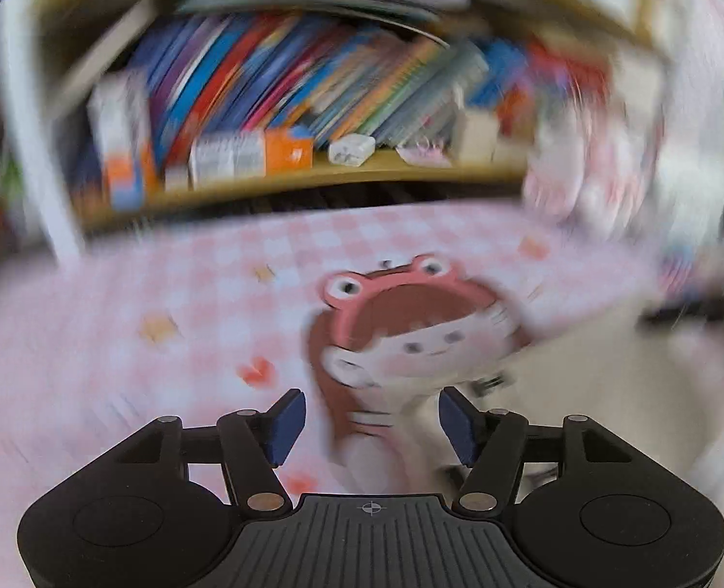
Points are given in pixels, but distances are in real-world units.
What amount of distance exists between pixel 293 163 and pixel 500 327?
0.293 metres

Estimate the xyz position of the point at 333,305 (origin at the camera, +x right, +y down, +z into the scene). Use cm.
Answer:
(-2.4, 1.0, 30.7)

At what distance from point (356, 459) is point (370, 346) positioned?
0.092 m

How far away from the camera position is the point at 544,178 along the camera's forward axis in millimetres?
422

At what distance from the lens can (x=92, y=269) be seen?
32.3 centimetres

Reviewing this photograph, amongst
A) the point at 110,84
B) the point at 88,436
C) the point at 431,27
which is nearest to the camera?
the point at 88,436

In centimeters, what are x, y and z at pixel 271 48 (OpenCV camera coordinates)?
(-10.8, -28.9, 34.4)

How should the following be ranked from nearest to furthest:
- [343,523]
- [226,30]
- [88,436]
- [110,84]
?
[343,523] → [88,436] → [110,84] → [226,30]

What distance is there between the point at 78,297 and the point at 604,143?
2.196 ft

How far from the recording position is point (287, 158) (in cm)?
39.8

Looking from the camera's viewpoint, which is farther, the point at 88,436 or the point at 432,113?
the point at 432,113

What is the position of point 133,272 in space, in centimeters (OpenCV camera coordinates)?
(-23.9, -2.5, 32.4)

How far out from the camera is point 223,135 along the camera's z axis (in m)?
0.391

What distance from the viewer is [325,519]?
5.3 centimetres

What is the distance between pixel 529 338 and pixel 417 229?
177 millimetres

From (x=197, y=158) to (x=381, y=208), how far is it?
0.744 ft

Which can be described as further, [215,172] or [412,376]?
[215,172]

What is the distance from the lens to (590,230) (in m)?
0.436

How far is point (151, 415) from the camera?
0.711 ft

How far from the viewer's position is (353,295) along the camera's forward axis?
316mm

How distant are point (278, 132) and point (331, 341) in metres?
0.275

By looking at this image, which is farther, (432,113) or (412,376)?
(432,113)

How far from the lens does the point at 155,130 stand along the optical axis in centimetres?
35.6
